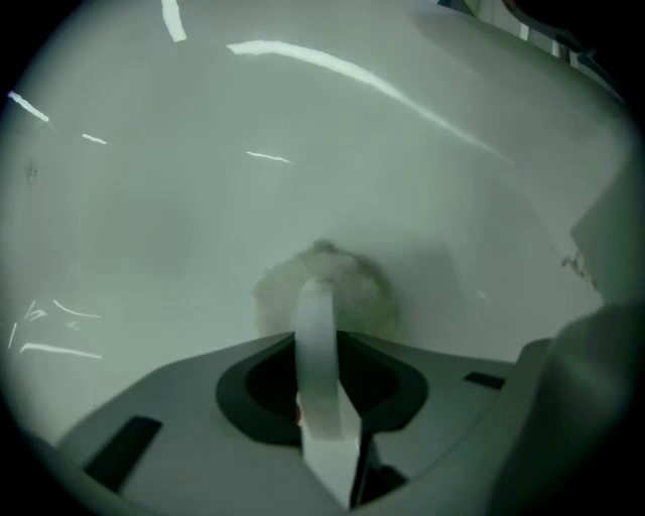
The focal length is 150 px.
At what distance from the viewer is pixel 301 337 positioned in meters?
0.090

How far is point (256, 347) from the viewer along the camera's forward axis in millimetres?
72

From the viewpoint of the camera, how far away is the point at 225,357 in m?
0.059
